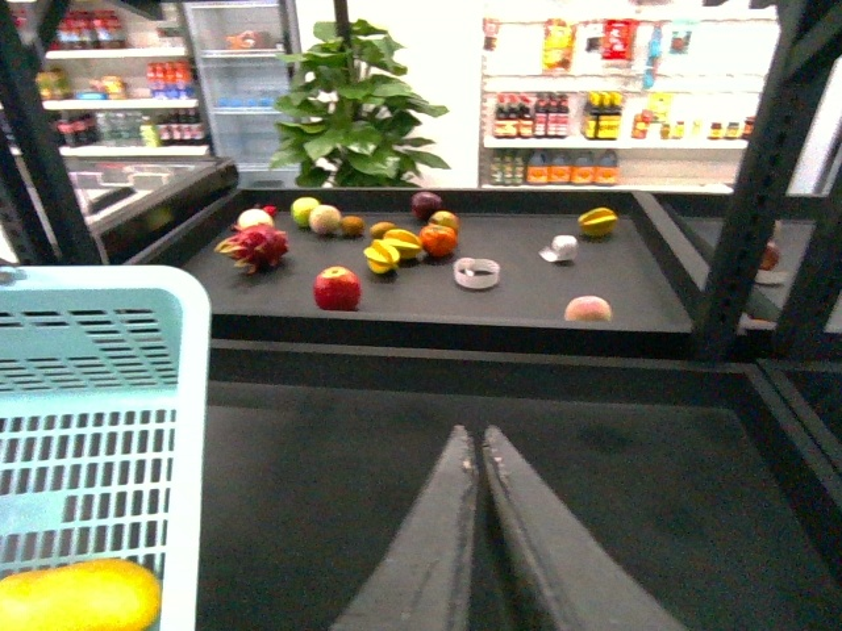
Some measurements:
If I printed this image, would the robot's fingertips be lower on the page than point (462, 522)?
No.
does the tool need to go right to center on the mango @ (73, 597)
No.
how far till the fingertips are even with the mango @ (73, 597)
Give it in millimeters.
156mm.
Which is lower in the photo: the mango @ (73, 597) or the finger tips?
The mango @ (73, 597).
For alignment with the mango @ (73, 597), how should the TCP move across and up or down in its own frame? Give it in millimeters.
270mm left, 304mm down.
